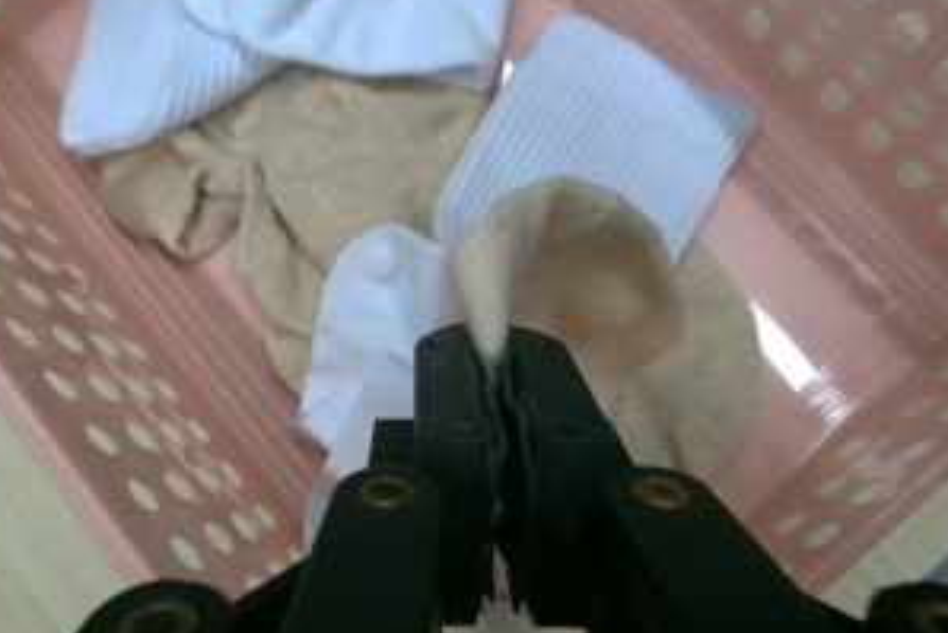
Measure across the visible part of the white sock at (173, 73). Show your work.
Real size ~ 5.6 cm
Edge pixels: (80, 50), (247, 92)
Apparent size = sqrt((247 - 80)**2 + (92 - 50)**2) = 172 px
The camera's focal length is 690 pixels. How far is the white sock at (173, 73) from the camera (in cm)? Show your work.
Distance from the camera = focal length * real size / apparent size = 690 * 5.6 / 172 = 22.5 cm
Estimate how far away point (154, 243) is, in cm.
21.9
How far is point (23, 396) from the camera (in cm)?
13.3
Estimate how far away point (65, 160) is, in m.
0.225
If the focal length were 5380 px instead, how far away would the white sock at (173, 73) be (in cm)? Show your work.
Distance from the camera = focal length * real size / apparent size = 5380 * 5.6 / 172 = 175.2 cm
